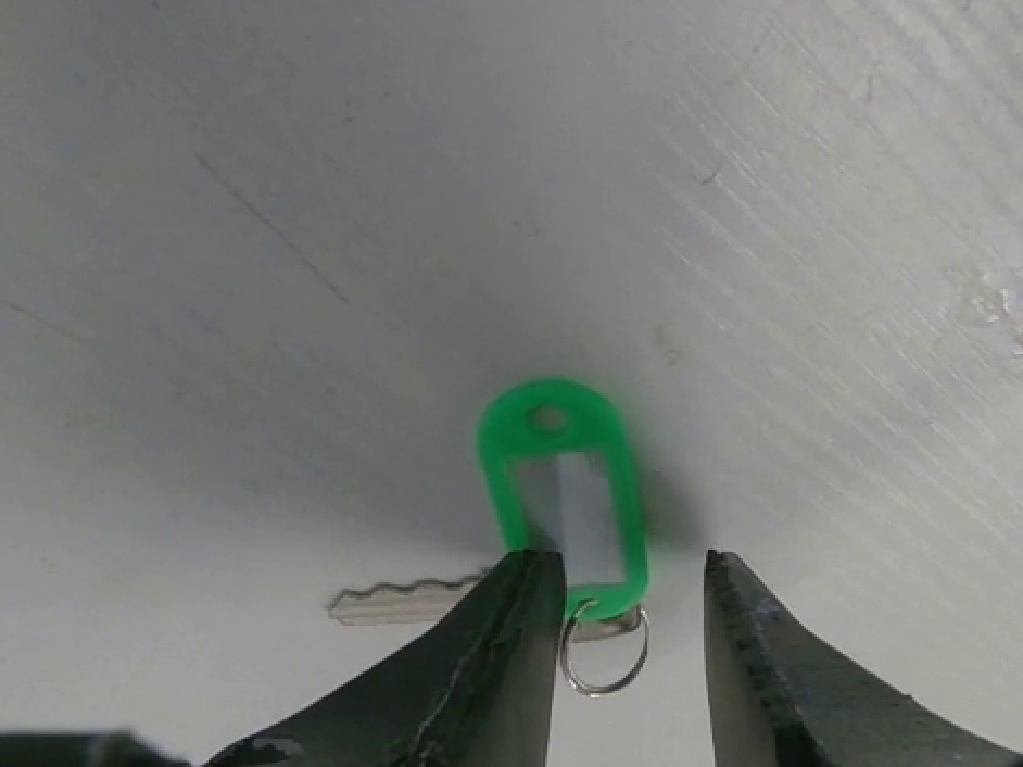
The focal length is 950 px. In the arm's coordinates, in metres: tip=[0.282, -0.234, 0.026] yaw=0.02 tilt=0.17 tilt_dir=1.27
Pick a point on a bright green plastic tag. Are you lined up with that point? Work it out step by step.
Bright green plastic tag: pixel (552, 420)
Where the gripper would land: (627, 554)
Offset right in the image ≈ -0.010 m
Offset up in the image ≈ 0.027 m
Image right, in the arm's axes = (cos(yaw), sin(yaw)) = (cos(0.02), sin(0.02)) = (1.000, 0.020)
Image up, in the arm's axes = (-sin(yaw), cos(yaw)) = (-0.020, 1.000)
Move = offset right · image right + offset up · image up = -0.010 · (1.000, 0.020) + 0.027 · (-0.020, 1.000) = (-0.011, 0.027) m
Target = tip + move = (0.282, -0.234) + (-0.011, 0.027) = (0.271, -0.207) m
Distance to move = √((-0.011)² + 0.027²) = 0.029 m
Lined up (within 0.02 m)? 0.029 ≥ 0.02, so no
